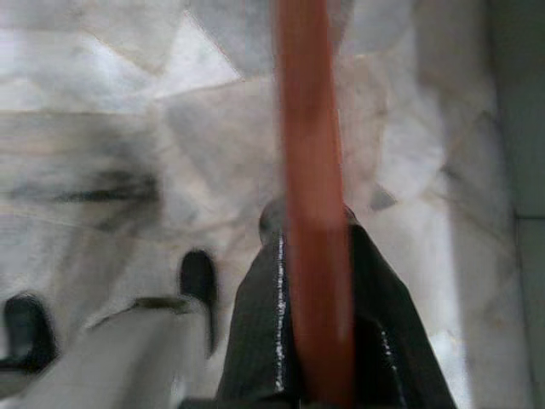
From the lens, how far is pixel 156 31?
0.65 meters

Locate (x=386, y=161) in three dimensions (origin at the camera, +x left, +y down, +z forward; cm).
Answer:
(-23.6, -8.2, 69.8)

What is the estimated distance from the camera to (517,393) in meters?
0.76

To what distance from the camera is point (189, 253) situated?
638mm

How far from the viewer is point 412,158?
71.3 centimetres

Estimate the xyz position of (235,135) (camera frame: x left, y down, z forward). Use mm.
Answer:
(68, -126, 660)

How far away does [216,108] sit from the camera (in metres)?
0.66

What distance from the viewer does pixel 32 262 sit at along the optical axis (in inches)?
23.83

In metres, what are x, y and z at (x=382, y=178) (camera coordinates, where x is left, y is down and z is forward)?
(-0.227, -0.047, 0.694)

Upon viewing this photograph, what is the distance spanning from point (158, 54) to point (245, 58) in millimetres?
165

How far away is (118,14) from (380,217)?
2.100 feet

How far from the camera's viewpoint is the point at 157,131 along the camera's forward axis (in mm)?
644

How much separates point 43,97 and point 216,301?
19.34 inches

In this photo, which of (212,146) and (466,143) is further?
(466,143)

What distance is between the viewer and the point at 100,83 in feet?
2.09

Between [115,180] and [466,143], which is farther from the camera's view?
[466,143]

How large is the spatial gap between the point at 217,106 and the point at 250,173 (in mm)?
143

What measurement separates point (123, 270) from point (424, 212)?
60.4 centimetres

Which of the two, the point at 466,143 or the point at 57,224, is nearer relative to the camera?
the point at 57,224

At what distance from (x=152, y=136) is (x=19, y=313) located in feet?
1.22

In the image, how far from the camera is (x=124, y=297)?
0.62 metres
